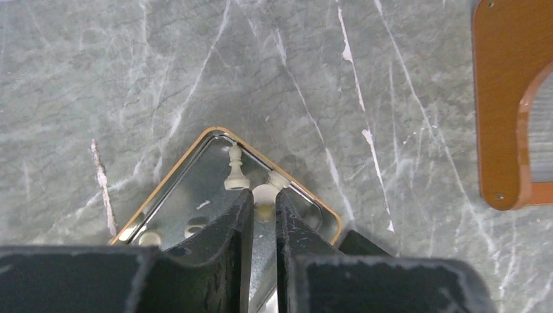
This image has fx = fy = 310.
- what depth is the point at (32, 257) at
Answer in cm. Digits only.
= 3.4
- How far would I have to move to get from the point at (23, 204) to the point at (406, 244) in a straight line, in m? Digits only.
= 0.310
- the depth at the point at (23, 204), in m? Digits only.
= 0.228
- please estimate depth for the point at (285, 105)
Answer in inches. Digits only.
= 10.1
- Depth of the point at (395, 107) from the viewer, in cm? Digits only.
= 27.0
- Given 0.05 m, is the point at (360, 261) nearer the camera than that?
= Yes
